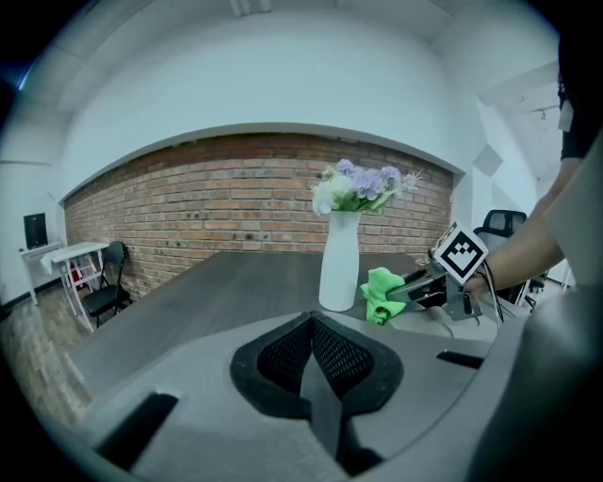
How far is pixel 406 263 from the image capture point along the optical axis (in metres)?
0.67

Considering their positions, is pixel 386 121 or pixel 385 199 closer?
pixel 385 199

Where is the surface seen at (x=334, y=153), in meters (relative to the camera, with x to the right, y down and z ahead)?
(0.158, -0.500, 0.727)

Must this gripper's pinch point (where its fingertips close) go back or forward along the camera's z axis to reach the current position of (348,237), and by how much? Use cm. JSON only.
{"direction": "forward", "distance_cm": 19.2}

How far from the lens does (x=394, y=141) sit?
60.9 cm

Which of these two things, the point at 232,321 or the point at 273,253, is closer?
the point at 232,321

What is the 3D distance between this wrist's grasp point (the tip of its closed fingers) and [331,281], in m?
0.22

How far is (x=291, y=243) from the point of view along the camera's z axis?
0.80 meters

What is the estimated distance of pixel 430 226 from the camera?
0.85m

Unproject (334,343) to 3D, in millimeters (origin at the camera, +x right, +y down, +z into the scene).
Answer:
(17, 62, 75)

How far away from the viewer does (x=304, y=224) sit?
789 millimetres

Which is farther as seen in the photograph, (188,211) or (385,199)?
(188,211)

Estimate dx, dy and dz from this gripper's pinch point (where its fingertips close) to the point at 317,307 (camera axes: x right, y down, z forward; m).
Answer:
(0.022, 0.111, 0.227)

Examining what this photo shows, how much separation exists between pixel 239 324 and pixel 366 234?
0.79 m

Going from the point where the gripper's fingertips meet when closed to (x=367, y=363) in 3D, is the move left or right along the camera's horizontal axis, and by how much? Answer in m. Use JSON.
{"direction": "right", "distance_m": 0.021}

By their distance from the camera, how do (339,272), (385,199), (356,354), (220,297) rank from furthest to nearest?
(220,297) > (339,272) > (385,199) > (356,354)

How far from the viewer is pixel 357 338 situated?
0.07 m

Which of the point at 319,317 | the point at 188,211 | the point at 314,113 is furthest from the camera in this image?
the point at 188,211

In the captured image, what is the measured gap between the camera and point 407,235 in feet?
2.79

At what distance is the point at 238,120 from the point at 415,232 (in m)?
1.26

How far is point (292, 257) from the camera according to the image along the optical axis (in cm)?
72.0

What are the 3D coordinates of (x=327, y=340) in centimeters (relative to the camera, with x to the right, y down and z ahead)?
(1.4, 6.4, 8.2)

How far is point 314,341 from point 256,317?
0.791 ft

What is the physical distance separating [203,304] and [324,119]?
0.88 metres

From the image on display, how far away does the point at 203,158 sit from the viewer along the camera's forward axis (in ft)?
2.20

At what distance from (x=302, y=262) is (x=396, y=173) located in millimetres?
513

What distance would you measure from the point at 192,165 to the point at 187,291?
2.547 ft
